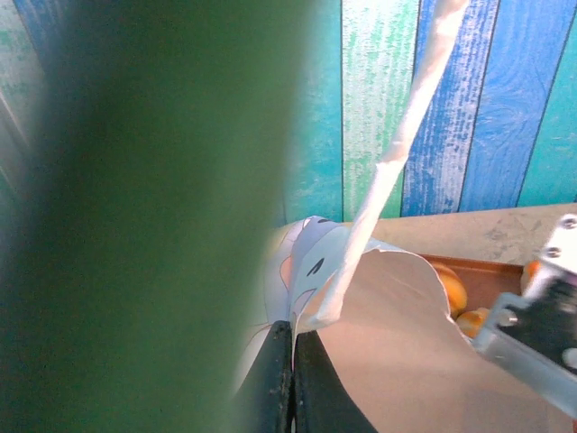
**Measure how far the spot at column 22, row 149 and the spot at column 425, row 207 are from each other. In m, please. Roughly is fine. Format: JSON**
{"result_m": 0.61}

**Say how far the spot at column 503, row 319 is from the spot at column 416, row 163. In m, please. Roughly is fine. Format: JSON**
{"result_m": 0.46}

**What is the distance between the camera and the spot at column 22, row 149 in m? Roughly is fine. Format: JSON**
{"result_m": 0.49}

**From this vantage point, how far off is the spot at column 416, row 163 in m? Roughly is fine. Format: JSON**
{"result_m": 0.53}

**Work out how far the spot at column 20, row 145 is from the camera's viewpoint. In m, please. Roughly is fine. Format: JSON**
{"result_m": 0.49}

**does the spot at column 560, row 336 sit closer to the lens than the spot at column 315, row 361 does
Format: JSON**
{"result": false}

